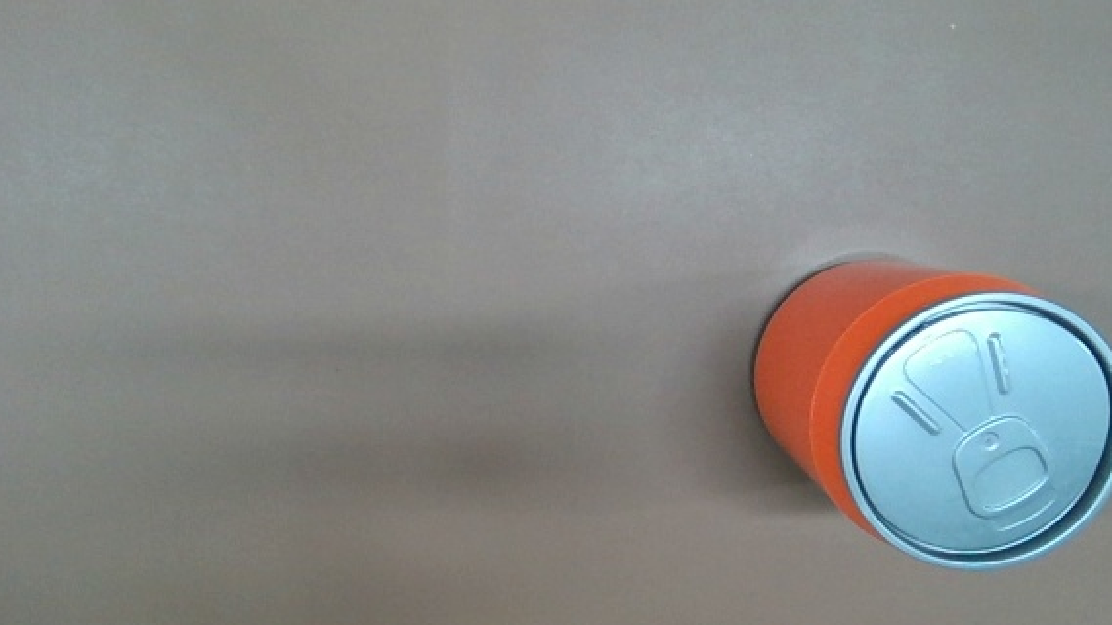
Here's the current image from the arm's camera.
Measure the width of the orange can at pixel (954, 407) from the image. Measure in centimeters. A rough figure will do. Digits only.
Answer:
16
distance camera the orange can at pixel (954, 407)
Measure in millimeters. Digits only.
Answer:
430
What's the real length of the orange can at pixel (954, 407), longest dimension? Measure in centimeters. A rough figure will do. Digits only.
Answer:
24
